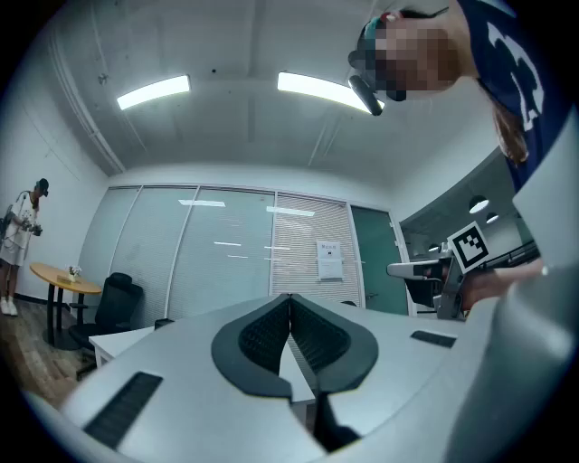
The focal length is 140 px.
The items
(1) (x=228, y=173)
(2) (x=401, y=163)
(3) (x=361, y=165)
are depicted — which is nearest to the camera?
(1) (x=228, y=173)

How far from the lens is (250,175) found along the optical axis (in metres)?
1.924

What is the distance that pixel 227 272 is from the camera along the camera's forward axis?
53.33 inches

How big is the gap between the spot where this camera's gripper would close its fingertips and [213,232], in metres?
1.654

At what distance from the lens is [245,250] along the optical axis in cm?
149.0

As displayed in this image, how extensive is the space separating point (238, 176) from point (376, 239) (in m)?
2.307

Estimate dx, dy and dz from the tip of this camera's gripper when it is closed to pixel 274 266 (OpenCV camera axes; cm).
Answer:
(-16.6, 35.3, 136.3)

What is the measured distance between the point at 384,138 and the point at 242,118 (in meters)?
2.720

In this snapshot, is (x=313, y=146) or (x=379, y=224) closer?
(x=379, y=224)

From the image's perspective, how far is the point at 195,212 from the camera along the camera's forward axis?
60.99 inches

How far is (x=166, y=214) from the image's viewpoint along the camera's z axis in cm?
145.5

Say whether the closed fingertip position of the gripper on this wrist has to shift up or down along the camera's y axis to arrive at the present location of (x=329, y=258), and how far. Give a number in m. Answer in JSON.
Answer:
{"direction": "down", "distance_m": 0.296}

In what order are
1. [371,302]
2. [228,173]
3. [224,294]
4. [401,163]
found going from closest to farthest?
[224,294]
[371,302]
[228,173]
[401,163]

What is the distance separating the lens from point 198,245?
140.3cm

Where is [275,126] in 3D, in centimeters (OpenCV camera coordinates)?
(-23.8, -184.9, 208.7)

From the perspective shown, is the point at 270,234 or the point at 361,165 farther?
the point at 361,165

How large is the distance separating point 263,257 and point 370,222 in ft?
5.650

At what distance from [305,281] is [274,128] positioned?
253.2 cm

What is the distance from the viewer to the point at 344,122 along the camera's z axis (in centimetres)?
198.1

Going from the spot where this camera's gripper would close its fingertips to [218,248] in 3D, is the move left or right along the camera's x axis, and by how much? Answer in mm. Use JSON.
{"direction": "left", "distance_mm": 804}

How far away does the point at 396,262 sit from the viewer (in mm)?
1801

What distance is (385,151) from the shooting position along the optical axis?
235.4 centimetres

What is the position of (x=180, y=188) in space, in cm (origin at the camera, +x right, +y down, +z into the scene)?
(-158.1, -60.1, 164.3)

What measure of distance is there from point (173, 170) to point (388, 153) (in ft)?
13.761

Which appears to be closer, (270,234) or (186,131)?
(270,234)

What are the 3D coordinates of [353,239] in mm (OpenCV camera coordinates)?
(890, 133, 1780)

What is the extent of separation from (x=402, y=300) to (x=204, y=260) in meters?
2.728
